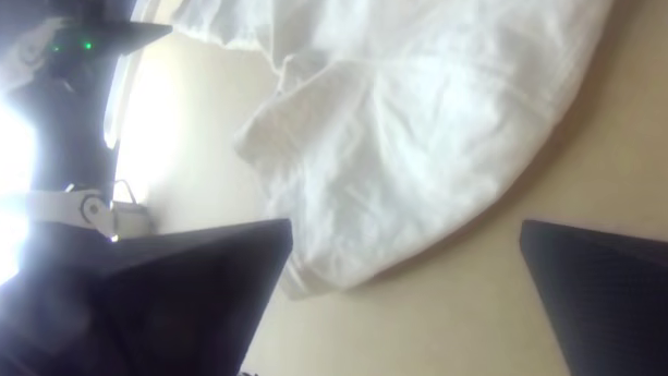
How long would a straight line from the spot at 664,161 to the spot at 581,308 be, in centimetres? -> Roughly 12.2 centimetres.
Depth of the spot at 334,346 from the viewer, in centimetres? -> Depth: 26.7 centimetres.
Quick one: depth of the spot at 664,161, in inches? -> Roughly 5.0 inches from the viewpoint.
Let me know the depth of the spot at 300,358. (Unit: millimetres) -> Looks like 292 millimetres.
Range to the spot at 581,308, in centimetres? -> It's roughly 6.9 centimetres from the lens.
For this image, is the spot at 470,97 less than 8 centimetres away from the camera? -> No.
